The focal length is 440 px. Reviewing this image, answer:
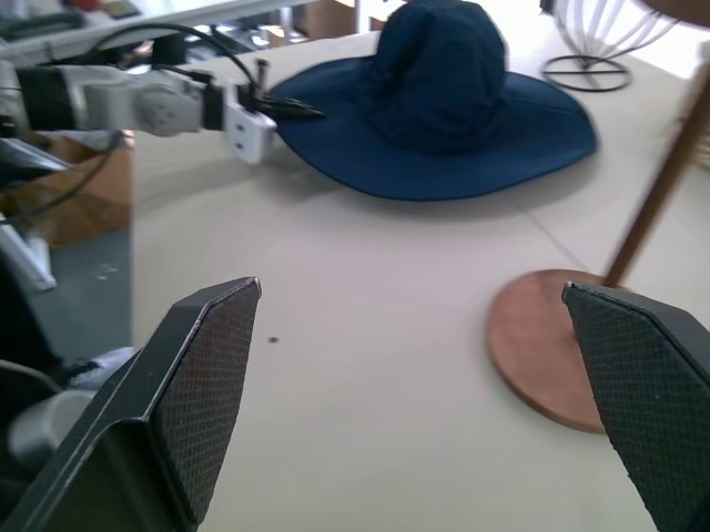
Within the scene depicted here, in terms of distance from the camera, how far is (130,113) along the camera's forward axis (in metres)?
0.422

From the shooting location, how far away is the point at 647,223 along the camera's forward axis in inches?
10.14

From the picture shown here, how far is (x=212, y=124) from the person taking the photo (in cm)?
46.0

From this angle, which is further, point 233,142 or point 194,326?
point 233,142

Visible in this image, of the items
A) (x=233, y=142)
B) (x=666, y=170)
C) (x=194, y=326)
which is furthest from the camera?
(x=233, y=142)

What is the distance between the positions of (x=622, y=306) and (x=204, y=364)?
7.6 centimetres

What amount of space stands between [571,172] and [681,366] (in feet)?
1.584

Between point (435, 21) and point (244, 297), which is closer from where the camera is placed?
point (244, 297)

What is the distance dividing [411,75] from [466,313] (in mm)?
284

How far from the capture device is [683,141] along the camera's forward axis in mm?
218

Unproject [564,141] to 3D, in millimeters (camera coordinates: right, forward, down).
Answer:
(255, 520, -148)

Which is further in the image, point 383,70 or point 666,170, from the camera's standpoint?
point 383,70

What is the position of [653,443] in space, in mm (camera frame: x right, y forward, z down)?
(50, 72, 29)

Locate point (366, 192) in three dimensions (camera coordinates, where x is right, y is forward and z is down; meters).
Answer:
(0.017, 0.453, -0.075)

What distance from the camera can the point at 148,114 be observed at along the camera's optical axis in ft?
1.405

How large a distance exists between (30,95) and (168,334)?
43.4 cm

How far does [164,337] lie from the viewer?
0.227ft

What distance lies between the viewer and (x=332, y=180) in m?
0.488

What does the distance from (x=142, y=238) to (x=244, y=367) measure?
0.389 m

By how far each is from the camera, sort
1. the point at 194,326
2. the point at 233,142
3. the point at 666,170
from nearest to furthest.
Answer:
the point at 194,326 < the point at 666,170 < the point at 233,142

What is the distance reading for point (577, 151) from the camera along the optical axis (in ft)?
1.653

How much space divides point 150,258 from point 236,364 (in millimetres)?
369

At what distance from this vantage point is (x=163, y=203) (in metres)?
0.466
